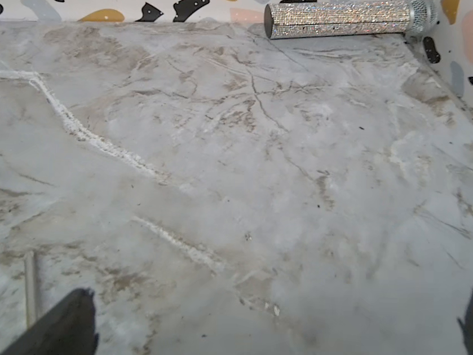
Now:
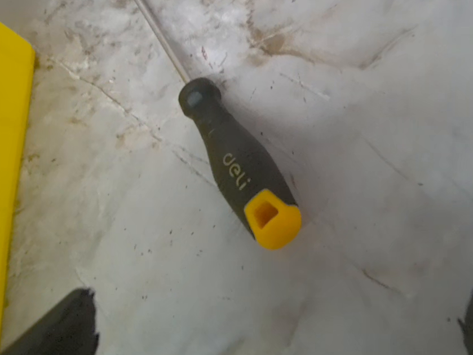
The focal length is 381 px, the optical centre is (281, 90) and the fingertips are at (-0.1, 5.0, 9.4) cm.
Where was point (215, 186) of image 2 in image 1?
out of view
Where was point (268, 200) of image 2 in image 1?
out of view
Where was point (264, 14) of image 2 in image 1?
[166, 344]
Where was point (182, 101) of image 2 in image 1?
out of view
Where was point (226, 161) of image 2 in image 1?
out of view
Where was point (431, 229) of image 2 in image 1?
out of view
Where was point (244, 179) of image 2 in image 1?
out of view
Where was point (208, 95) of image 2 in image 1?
out of view
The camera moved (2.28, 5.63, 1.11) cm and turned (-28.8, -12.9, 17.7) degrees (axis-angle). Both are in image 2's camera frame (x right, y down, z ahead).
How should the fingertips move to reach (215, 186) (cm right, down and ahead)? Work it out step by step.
Same point in image 1: out of view, so can't triangulate
Depth ≈ 18.3 cm
Right of the camera ≈ -3.2 cm
Down from the camera ≈ 4.3 cm
From the fingertips = (right, down, depth) − fingertips = (-3.2, 4.3, 18.3) − (-0.1, 5.0, 9.4) = (-3.1, -0.7, 8.9) cm
Is that point where the fingertips would close? no
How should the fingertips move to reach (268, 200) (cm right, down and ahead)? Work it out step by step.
Same point in image 1: out of view, so can't triangulate
Depth ≈ 14.7 cm
Right of the camera ≈ -0.5 cm
Down from the camera ≈ 4.0 cm
From the fingertips = (right, down, depth) − fingertips = (-0.5, 4.0, 14.7) − (-0.1, 5.0, 9.4) = (-0.4, -1.0, 5.3) cm
Is that point where the fingertips would close? no
